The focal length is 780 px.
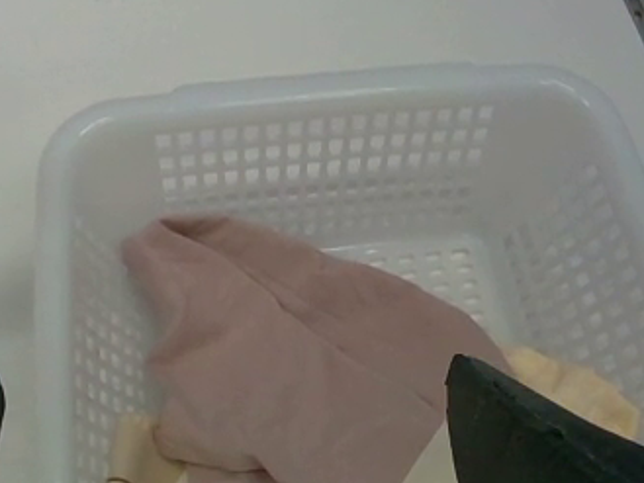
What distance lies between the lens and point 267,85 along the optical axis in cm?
35.9

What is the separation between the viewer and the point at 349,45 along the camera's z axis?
0.509 meters

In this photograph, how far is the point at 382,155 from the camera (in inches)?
15.40

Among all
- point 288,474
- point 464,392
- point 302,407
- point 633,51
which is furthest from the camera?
point 633,51

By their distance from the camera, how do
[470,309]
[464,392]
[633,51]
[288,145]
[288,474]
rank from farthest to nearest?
[633,51] > [470,309] > [288,145] > [288,474] > [464,392]

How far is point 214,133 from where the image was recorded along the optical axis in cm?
35.9

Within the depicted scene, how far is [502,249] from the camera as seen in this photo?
43.1 cm

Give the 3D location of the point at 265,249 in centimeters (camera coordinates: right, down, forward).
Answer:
(-3.0, 0.4, 39.8)

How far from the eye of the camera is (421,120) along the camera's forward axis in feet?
1.241

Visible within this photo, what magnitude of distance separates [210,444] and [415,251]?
17.4 centimetres

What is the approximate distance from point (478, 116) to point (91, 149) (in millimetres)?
183

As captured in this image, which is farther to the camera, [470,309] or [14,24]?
[14,24]

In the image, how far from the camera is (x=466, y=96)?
1.218ft

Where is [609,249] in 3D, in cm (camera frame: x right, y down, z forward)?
(12.7, 0.4, 35.6)

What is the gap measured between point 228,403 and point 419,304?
107 millimetres

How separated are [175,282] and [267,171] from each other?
7.1 centimetres

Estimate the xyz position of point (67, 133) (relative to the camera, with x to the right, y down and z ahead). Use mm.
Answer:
(-112, -47, 334)

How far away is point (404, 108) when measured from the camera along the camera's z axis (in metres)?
0.369

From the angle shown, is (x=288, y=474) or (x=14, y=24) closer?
(x=288, y=474)

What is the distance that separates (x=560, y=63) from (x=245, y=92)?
0.253 meters

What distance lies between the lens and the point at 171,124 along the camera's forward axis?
350 mm

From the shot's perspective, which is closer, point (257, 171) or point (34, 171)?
point (257, 171)

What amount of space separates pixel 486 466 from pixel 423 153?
0.924 ft
